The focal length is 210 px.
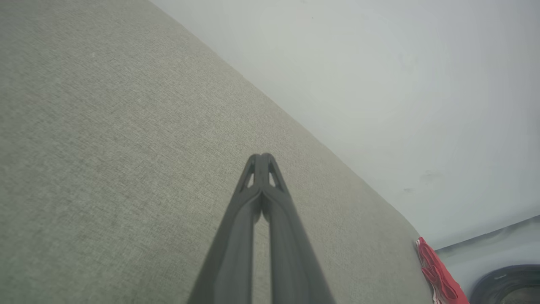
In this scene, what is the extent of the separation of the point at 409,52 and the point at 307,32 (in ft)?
0.930

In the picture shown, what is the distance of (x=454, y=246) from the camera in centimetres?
91.7

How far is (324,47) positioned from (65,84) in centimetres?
56.3

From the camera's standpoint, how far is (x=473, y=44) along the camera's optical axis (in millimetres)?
517

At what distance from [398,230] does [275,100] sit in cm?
49.2

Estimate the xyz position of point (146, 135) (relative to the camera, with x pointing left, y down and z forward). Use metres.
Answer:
(0.120, -0.009, 0.198)

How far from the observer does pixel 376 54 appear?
22.22 inches

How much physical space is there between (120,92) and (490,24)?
80.8 cm

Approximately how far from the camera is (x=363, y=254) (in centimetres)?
31.7

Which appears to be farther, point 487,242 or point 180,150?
point 487,242

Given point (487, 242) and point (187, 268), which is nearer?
point (187, 268)

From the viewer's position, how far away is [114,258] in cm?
13.6

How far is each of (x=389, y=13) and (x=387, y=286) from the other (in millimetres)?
599

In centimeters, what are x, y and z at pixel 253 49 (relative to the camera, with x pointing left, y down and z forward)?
(4.8, -27.8, 60.0)

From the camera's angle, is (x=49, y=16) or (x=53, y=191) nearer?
(x=53, y=191)

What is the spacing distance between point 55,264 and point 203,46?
1.279ft

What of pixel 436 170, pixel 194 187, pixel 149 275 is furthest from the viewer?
pixel 436 170

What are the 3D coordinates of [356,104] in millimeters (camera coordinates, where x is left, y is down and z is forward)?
(-276, -130, 653)

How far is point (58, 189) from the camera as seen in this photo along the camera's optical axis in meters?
0.134

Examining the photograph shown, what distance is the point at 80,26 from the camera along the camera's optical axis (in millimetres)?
223

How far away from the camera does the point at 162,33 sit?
1.068 ft

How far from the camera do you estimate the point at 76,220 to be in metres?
0.132

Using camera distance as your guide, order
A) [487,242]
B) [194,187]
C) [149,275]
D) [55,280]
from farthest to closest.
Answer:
[487,242] > [194,187] > [149,275] > [55,280]
